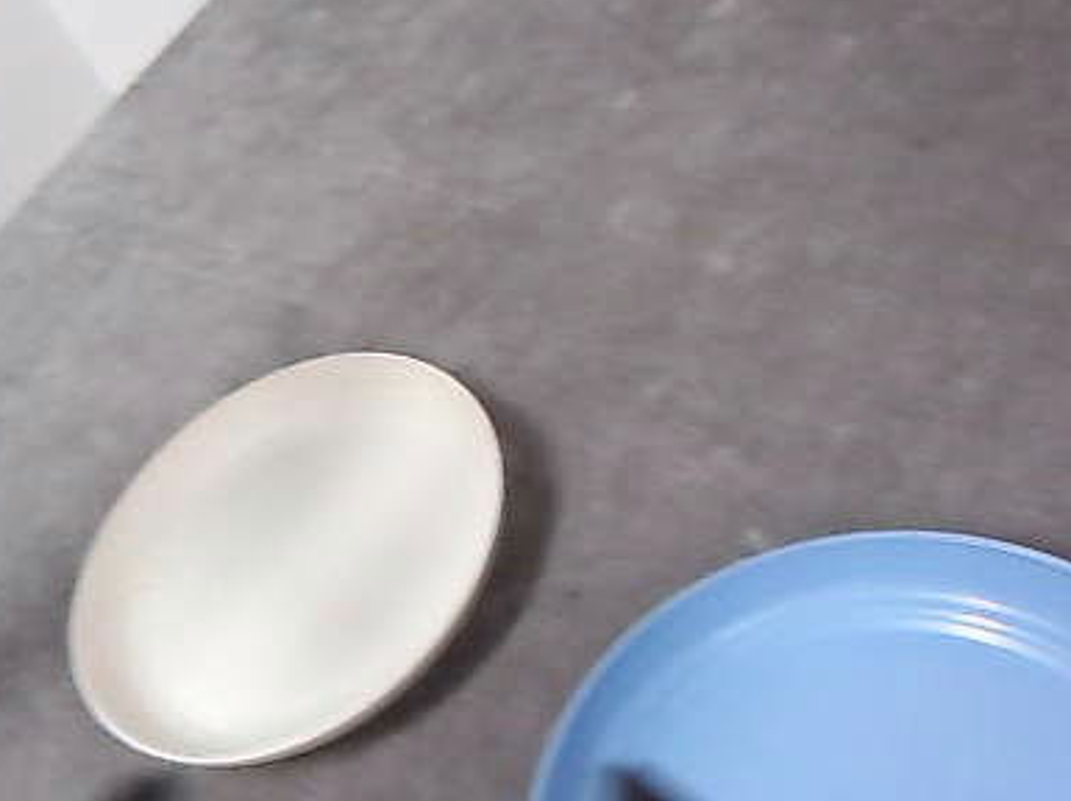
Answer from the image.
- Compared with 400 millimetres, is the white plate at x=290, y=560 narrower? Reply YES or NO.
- YES
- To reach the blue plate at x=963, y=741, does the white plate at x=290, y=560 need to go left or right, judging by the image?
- right
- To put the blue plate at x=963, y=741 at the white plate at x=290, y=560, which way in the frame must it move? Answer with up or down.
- up
